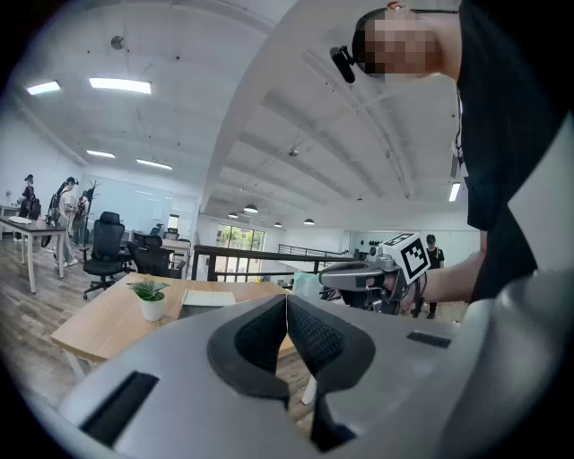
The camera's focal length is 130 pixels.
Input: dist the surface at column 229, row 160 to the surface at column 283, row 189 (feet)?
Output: 8.3 feet
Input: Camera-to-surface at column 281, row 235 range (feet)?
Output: 22.3 feet
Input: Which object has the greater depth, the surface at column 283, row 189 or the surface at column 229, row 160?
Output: the surface at column 283, row 189
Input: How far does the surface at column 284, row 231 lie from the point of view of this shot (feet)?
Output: 22.6 feet
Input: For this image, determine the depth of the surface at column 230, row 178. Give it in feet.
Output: 17.0 feet
